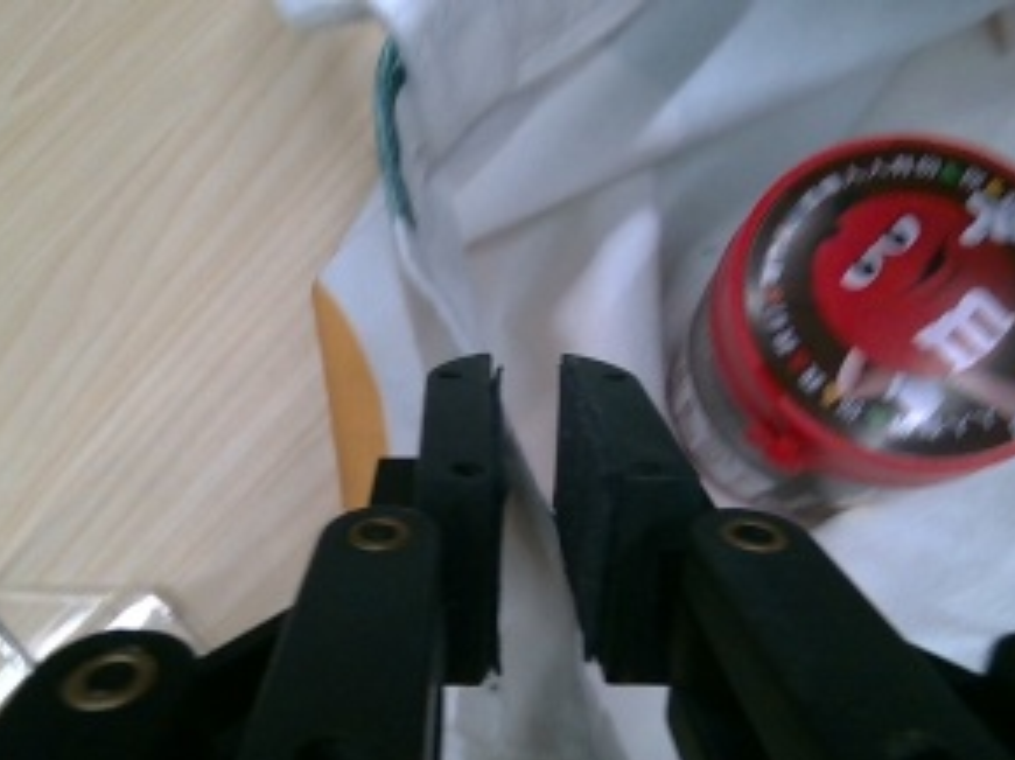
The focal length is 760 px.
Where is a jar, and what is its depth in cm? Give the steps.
Position in the image: (901, 316)
Edges: (851, 145), (935, 482)
Apparent size = sqrt((935 - 851)^2 + (482 - 145)^2) = 347 px
Real size: about 6.4 cm
Distance from the camera = focal length * real size / apparent size = 760 * 6.4 / 347 = 14.0 cm
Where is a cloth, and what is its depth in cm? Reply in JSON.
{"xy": [610, 180], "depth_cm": 18.8}
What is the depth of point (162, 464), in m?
0.221
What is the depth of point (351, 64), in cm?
24.4
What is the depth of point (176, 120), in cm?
24.6
